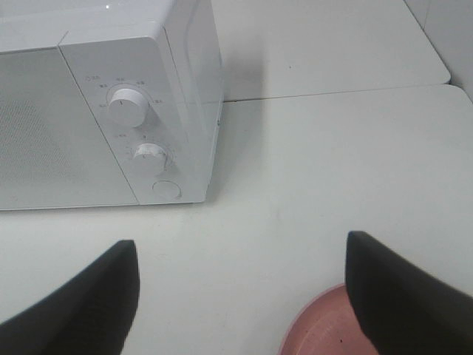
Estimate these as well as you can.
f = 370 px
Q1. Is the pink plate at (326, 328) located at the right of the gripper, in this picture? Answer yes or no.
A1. yes

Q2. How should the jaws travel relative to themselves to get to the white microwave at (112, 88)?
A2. left: 0.116 m, up: 0.012 m and forward: 0.266 m

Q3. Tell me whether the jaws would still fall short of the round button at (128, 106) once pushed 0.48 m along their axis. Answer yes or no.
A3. no

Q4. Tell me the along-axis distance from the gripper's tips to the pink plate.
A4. 0.178 m

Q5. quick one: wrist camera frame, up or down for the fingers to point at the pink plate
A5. down

